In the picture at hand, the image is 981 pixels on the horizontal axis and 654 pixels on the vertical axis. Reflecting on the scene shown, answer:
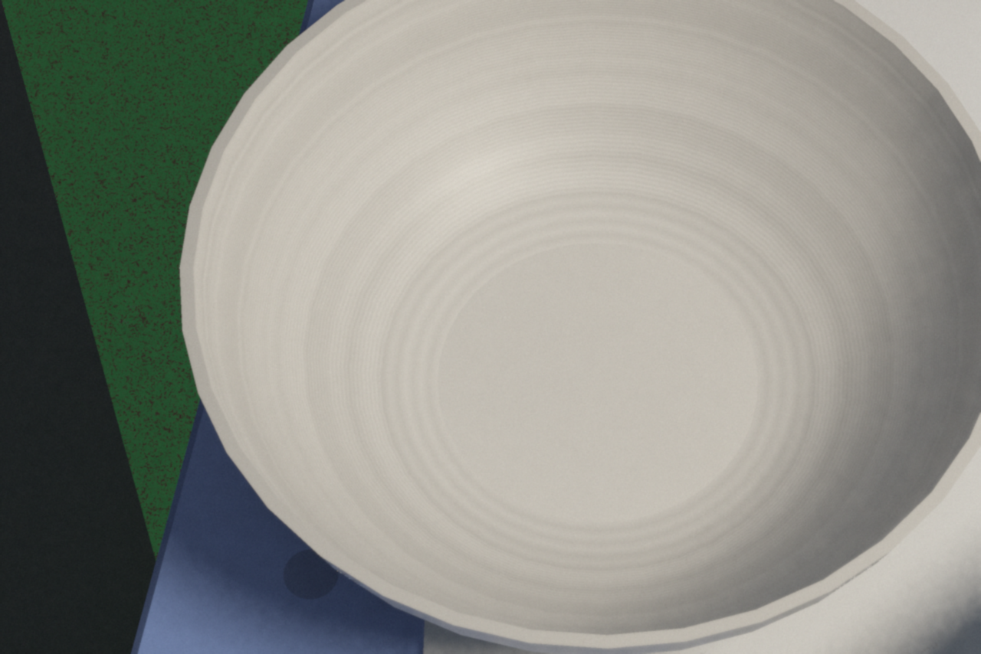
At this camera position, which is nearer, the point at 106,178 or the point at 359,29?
the point at 359,29

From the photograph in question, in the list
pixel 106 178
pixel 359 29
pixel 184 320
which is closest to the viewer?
pixel 184 320

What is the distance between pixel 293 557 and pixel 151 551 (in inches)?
36.26

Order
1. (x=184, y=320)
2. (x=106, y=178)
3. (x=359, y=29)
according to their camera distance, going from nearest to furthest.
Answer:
(x=184, y=320)
(x=359, y=29)
(x=106, y=178)

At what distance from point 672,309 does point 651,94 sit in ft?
0.176

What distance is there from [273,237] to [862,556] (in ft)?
0.537

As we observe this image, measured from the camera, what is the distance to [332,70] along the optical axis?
0.710 meters

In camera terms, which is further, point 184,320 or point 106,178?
point 106,178

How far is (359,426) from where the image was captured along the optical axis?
2.301ft

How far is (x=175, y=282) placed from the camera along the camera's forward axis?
1783mm

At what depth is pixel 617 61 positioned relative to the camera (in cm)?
73.2

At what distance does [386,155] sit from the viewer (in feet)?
2.378

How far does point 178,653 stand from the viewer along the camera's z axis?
688 mm

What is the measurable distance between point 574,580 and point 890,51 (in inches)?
5.63

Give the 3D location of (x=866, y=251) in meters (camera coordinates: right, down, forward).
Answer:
(0.089, -0.018, 0.712)

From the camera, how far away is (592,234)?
28.90 inches

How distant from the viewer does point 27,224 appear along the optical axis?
1.269 metres

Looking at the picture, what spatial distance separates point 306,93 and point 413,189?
0.040 metres

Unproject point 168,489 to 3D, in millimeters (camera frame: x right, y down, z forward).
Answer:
(-184, 93, 1714)

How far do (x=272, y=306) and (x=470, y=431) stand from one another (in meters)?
0.055

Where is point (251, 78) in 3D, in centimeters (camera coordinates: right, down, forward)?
(-14.7, -15.4, 185.6)

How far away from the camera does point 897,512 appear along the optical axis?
656 millimetres
